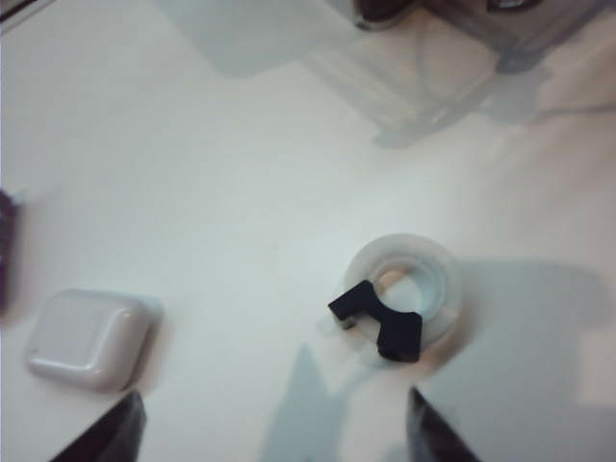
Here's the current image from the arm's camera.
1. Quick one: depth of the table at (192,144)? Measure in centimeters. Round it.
It's roughly 26 centimeters from the lens.
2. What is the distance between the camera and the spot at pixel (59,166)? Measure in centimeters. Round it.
28 centimeters, roughly.
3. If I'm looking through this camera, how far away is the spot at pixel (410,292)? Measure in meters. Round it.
Depth: 0.19 meters.
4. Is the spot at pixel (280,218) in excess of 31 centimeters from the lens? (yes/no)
no
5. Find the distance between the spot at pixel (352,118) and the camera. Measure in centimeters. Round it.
About 24 centimeters from the camera.
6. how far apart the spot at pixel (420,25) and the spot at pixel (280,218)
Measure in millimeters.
My estimate is 143 millimeters.
